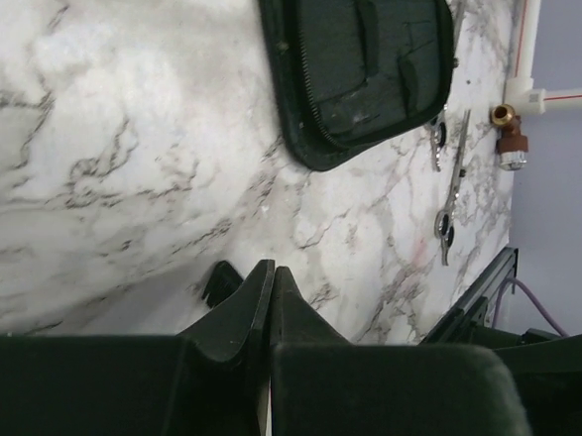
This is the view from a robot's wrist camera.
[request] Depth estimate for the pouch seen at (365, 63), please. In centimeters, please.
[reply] 23.3 cm, roughly.
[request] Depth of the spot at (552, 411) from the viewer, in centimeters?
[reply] It's about 20.1 cm away.
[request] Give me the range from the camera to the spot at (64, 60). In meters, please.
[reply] It's 0.114 m away.
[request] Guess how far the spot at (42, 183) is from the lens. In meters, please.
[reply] It's roughly 0.113 m from the lens.
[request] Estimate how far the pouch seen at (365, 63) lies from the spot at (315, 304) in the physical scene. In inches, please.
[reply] My estimate is 5.8 in.
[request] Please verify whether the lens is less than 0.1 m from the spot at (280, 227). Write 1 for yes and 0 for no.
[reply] 0
